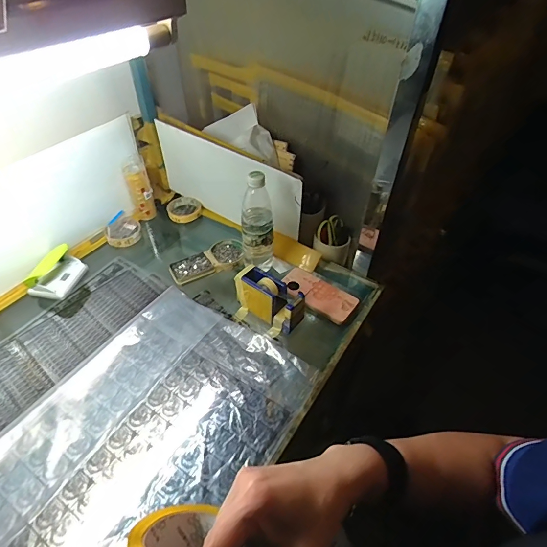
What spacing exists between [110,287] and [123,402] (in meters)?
0.278

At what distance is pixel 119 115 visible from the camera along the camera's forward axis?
2.874 feet

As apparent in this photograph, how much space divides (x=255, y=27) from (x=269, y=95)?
5.43 inches

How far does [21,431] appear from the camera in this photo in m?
0.568

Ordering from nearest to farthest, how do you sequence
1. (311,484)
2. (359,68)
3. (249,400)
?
(311,484), (249,400), (359,68)

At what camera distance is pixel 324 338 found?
1.044 m

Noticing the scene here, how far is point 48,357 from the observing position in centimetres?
66.8

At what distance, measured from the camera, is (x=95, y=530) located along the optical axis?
1.590ft

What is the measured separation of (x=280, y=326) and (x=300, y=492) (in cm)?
44.8

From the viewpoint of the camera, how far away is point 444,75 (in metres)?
0.623

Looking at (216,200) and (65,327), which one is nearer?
(65,327)

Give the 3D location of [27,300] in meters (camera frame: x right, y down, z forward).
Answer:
(-0.522, 0.057, 0.792)

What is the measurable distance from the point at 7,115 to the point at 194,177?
0.401m

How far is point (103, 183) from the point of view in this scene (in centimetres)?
92.6

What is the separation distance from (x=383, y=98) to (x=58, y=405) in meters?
0.776

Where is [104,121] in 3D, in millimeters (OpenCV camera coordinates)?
(-394, -355, 868)

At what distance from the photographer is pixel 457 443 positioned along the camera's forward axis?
343 millimetres

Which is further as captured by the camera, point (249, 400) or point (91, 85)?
point (91, 85)

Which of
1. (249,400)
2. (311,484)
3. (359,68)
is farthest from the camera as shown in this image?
(359,68)

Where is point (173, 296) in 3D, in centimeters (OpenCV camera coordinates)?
(-20.5, 4.7, 77.0)

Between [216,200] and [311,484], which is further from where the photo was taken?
[216,200]

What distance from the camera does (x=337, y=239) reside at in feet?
2.941

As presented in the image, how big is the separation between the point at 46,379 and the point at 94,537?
27.3 cm
